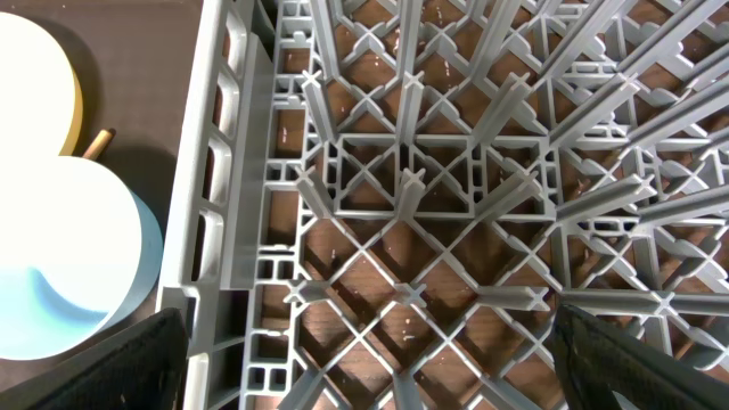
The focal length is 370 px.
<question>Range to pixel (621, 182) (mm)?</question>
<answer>183 mm.</answer>
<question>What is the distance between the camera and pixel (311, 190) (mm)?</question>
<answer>190 mm.</answer>
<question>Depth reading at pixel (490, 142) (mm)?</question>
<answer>257 mm.</answer>
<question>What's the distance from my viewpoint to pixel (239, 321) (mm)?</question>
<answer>241 mm.</answer>
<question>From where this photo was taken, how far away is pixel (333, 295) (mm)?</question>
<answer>255 mm.</answer>
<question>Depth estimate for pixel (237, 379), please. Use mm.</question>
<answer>238 mm.</answer>
